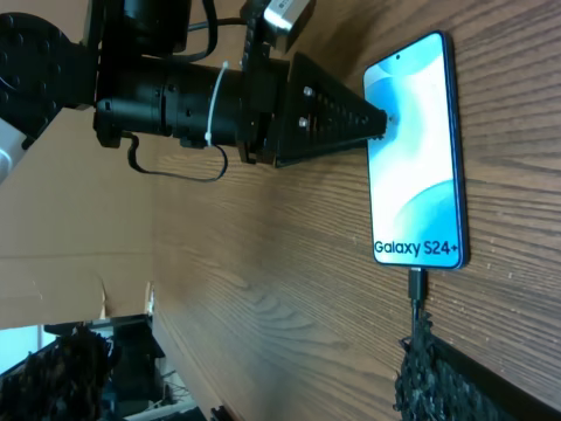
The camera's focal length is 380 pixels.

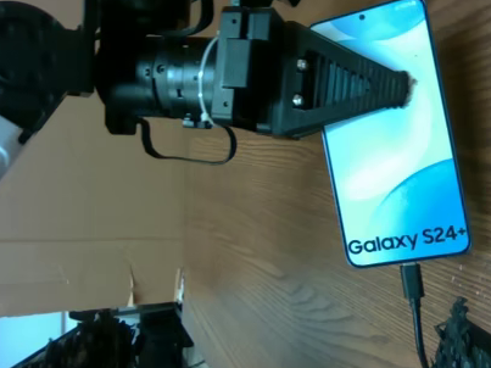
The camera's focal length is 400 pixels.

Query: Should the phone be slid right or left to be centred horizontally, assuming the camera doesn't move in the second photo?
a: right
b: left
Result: b
